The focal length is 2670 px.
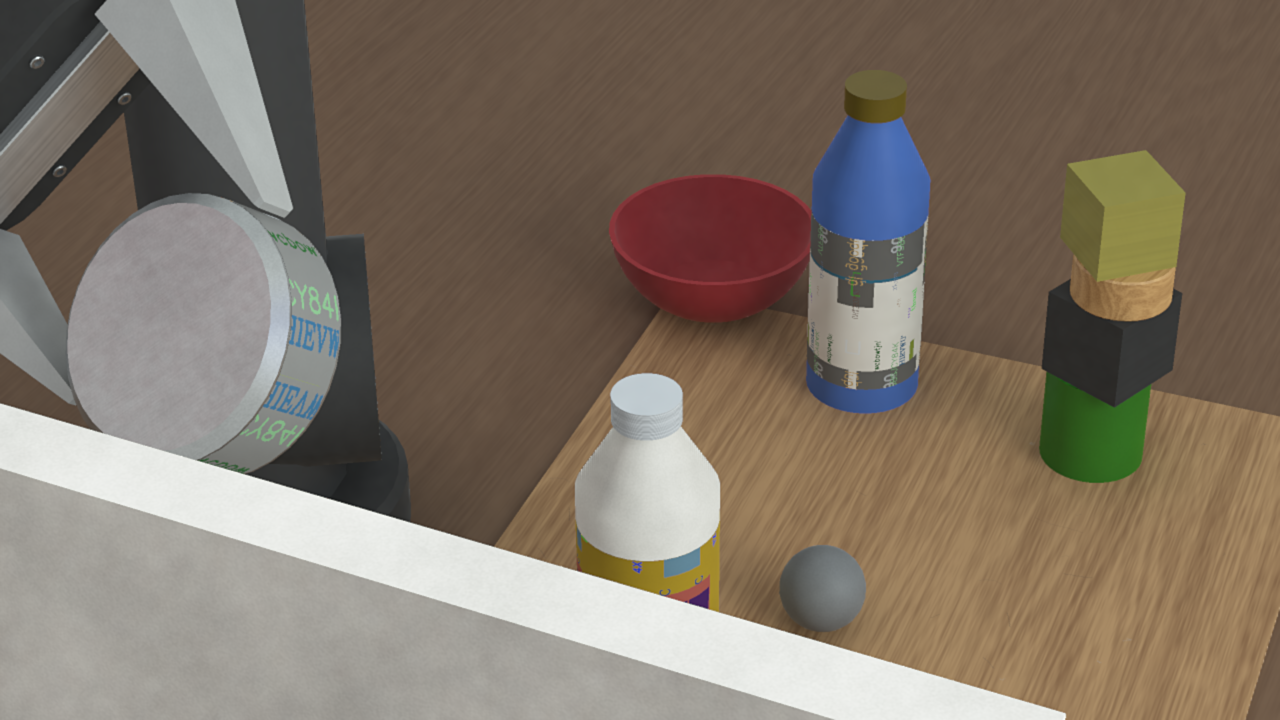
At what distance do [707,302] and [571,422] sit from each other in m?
0.098

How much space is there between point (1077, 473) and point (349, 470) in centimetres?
35.7

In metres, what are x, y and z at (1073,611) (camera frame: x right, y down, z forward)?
(0.201, 0.117, 1.239)

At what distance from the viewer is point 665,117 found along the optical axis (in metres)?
1.627

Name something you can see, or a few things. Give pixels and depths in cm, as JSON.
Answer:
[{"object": "block", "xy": [1122, 215], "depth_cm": 123.0}, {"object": "cube", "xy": [1107, 347], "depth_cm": 126.6}]

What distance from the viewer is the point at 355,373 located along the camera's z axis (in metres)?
1.197

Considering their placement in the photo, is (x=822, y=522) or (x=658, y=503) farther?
(x=822, y=522)

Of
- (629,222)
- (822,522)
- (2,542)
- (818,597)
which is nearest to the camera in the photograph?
(2,542)

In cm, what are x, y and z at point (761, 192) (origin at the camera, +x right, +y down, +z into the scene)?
(6.7, -9.2, 147.3)

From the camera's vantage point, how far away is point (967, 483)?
1.320 m

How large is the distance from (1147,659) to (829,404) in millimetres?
238

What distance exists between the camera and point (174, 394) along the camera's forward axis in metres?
0.805

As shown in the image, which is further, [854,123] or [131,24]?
[854,123]

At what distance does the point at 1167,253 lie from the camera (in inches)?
49.23

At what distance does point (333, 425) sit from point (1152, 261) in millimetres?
389

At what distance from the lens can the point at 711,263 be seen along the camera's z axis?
147.8 cm

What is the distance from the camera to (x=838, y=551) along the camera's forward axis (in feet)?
3.992

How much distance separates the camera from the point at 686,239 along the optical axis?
58.34 inches
